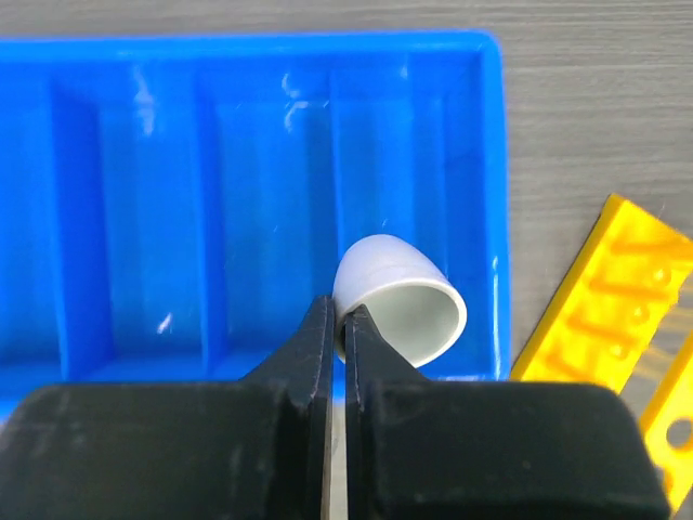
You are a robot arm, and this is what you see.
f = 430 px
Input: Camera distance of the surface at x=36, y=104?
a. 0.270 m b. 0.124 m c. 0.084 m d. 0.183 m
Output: a
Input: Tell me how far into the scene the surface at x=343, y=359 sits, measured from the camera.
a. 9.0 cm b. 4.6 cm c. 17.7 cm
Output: a
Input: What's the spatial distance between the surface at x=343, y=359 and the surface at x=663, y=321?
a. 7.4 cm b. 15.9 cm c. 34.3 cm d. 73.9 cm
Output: c
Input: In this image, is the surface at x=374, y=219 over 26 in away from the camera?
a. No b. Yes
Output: a
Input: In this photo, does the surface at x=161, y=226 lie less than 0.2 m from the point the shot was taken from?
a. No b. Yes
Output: a
